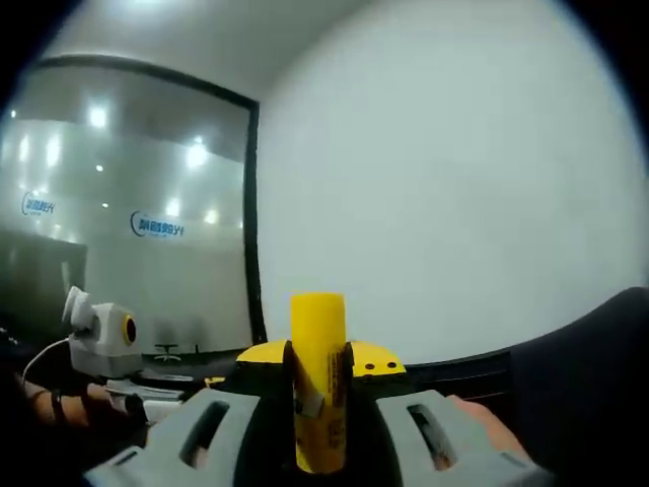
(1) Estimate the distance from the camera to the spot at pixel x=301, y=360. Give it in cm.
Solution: 9.6
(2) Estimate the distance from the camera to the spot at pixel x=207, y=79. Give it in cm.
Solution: 97.6
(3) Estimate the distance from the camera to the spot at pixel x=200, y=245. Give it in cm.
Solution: 78.8
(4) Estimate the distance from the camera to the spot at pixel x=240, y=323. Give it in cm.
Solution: 81.3
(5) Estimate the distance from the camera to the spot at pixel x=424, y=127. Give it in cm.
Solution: 47.5
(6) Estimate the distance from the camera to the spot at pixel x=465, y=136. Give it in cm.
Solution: 39.3
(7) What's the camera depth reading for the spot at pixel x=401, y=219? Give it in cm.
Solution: 50.9
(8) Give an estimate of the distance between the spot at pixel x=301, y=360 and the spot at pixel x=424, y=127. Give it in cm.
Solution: 60.3
